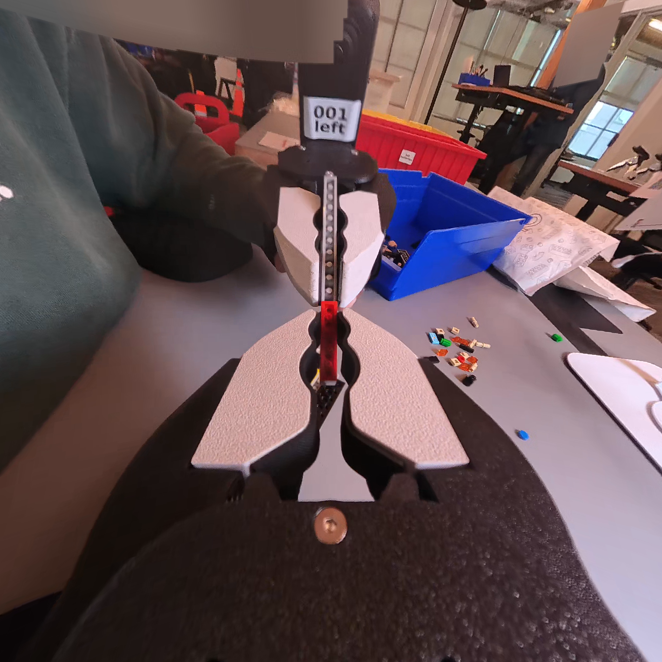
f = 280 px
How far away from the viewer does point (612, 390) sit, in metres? Roughly 0.316 metres
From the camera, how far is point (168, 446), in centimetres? Roughly 6.7 centimetres
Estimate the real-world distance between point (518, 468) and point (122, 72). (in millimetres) Roughly 401 millimetres
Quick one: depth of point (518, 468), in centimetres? Roughly 6.3 centimetres
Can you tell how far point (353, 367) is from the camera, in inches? Roughly 3.7 inches
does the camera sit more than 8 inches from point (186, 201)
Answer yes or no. Yes
